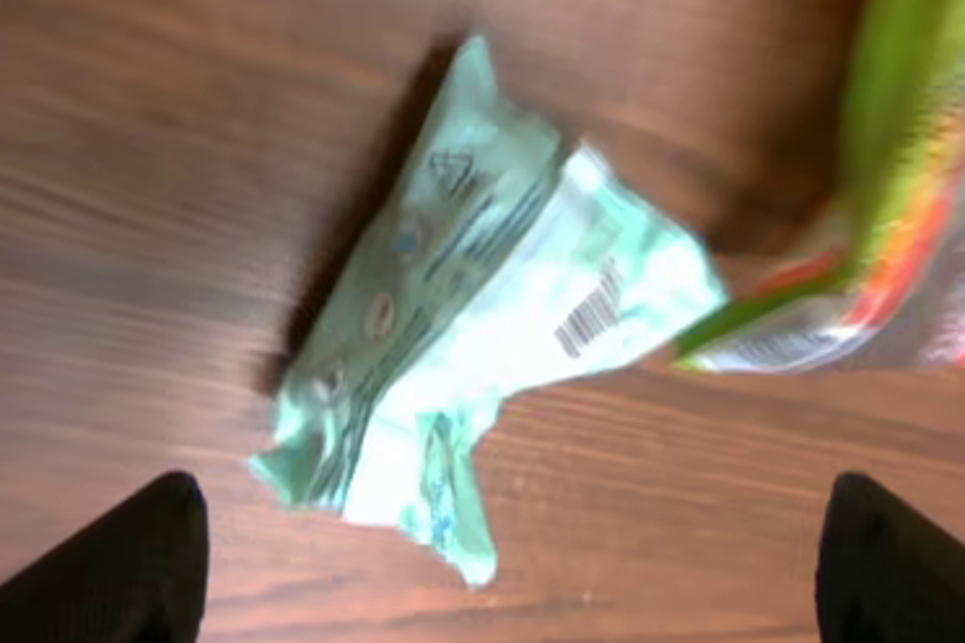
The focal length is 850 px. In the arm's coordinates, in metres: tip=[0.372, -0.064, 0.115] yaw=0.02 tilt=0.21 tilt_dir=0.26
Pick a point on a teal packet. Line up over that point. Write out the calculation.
Teal packet: pixel (476, 315)
Spot straight below the gripper: (406, 185)
Offset right in the image ≈ 0.012 m
Offset up in the image ≈ -0.019 m
Image right, in the arm's axes = (cos(yaw), sin(yaw)) = (cos(0.02), sin(0.02)) = (1.000, 0.020)
Image up, in the arm's axes = (-sin(yaw), cos(yaw)) = (-0.020, 1.000)
Move = offset right × image right + offset up × image up = 0.012 × (1.000, 0.020) + (-0.019) × (-0.020, 1.000) = (0.012, -0.019) m
Target = tip + move = (0.372, -0.064) + (0.012, -0.019) = (0.384, -0.083) m
Length of the move = √(0.012² + (-0.019)²) = 0.022 m
Lined up before moving (within 0.02 m)? 0.022 ≥ 0.02, so no
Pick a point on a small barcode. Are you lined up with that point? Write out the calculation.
Small barcode: pixel (582, 309)
Spot straight below the gripper: (406, 185)
Offset right in the image ≈ 0.037 m
Offset up in the image ≈ -0.023 m
Image right, in the arm's axes = (cos(yaw), sin(yaw)) = (cos(0.02), sin(0.02)) = (1.000, 0.020)
Image up, in the arm's axes = (-sin(yaw), cos(yaw)) = (-0.020, 1.000)
Move = offset right × image right + offset up × image up = 0.037 × (1.000, 0.020) + (-0.023) × (-0.020, 1.000) = (0.037, -0.022) m
Target = tip + move = (0.372, -0.064) + (0.037, -0.022) = (0.409, -0.086) m
Length of the move = √(0.037² + (-0.022)²) = 0.043 m
Lined up (within 0.02 m)? 0.043 ≥ 0.02, so no
